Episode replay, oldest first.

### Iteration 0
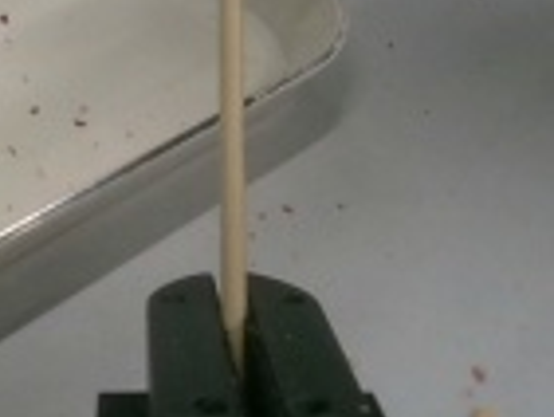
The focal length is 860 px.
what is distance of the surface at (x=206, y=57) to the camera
It's 8 inches away.
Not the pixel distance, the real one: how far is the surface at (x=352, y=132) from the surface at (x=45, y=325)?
Straight line: 3 inches.

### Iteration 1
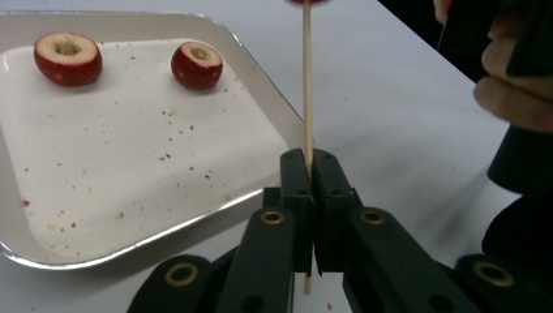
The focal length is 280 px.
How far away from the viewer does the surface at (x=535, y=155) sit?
It's roughly 5 inches from the lens.
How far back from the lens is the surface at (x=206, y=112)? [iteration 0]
7 inches.
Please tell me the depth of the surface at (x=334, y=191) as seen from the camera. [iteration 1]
About 3 inches.
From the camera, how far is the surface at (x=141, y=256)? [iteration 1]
Around 5 inches.
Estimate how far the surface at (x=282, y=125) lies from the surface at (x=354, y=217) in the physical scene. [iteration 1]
I get 5 inches.
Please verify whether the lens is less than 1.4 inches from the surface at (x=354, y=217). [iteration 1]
no
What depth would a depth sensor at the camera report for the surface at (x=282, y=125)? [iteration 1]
Estimated at 7 inches.
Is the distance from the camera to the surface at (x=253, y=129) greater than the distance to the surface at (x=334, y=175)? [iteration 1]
yes
